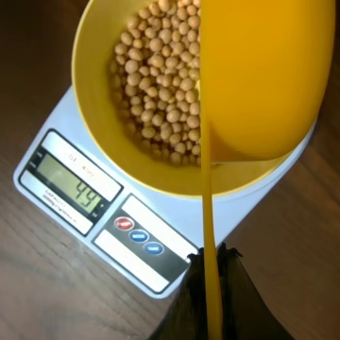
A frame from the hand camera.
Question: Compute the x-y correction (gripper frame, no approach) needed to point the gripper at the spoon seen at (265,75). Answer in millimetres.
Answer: right by 18, then up by 58

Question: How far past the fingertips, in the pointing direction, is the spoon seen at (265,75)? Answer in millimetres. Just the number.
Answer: 26

